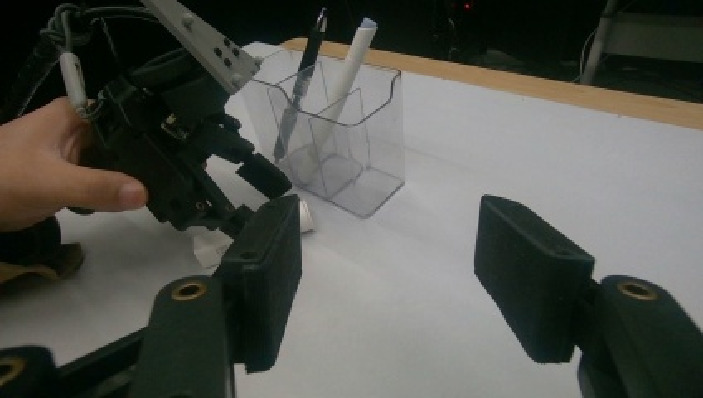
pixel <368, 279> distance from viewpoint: 24.9 cm
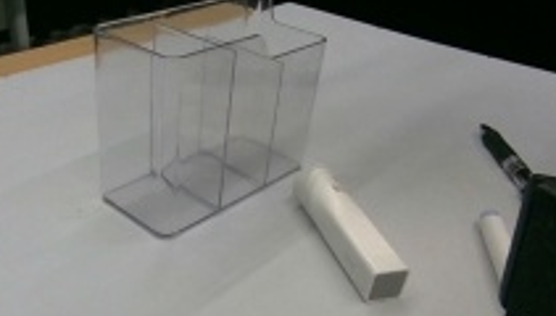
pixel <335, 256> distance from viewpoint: 31.1 cm
